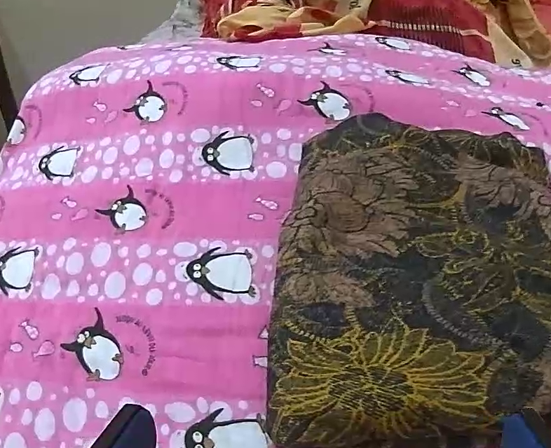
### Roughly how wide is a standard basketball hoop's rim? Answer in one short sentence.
A standard basketball rim is about 46 centimetres (18 inches) across.

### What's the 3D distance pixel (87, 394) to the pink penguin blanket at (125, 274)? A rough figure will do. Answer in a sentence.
It comes to 0.10 m.

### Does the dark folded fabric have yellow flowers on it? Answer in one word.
Yes

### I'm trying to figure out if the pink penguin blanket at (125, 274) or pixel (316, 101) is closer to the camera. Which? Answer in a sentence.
The pink penguin blanket at (125, 274) is in front.

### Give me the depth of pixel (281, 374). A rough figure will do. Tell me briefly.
Looks like 0.22 m.

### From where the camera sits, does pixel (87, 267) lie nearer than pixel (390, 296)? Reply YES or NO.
NO

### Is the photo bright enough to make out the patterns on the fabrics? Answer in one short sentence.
Yes, the lighting is bright enough to make out the patterns clearly.

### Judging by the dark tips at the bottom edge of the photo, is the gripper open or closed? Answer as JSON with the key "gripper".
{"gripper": "open"}

